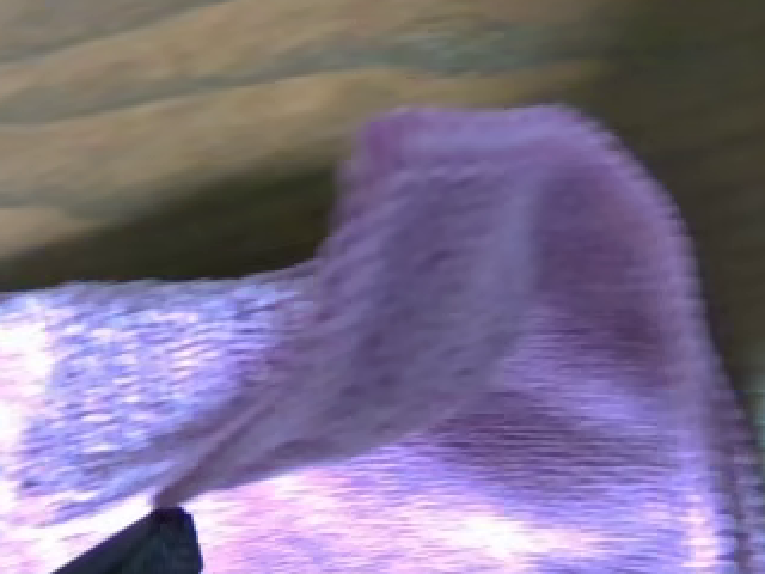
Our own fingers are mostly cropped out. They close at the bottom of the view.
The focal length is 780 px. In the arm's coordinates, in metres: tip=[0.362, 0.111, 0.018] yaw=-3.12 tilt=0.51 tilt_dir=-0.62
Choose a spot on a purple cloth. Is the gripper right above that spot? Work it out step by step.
Purple cloth: at (433, 419)
Going straight down, the gripper lands at: (566, 489)
Gap right in the image: about -0.023 m
Gap up in the image: about 0.008 m
Image right, in the arm's axes = (cos(yaw), sin(yaw)) = (cos(-3.12), sin(-3.12)) = (-1.000, -0.022)
Image up, in the arm's axes = (-sin(yaw), cos(yaw)) = (0.022, -1.000)
Move = gap right * image right + gap up * image up = -0.023 * (-1.000, -0.022) + 0.008 * (0.022, -1.000) = (0.023, -0.007) m
New position = tip + move = (0.362, 0.111) + (0.023, -0.007) = (0.385, 0.104) m
Distance to move = sqrt(0.023^2 + (-0.007)^2) = 0.024 m
Lined up (within 0.02 m)? 0.024 >= 0.02, so no
